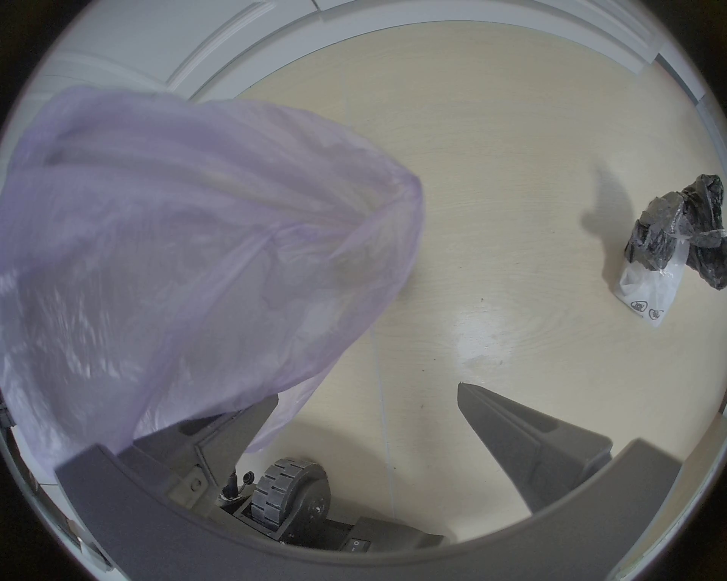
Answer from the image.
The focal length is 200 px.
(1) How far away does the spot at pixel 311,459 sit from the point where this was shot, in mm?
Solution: Somewhere near 265 millimeters.
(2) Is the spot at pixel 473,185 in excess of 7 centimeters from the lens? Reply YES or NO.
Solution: YES.
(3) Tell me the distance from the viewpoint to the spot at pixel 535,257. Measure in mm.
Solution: Estimated at 164 millimeters.
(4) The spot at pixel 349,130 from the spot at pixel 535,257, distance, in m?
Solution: About 0.264 meters.
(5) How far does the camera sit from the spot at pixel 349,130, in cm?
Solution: 20.6 centimeters.
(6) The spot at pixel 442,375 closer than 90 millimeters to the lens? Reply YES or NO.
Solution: NO.
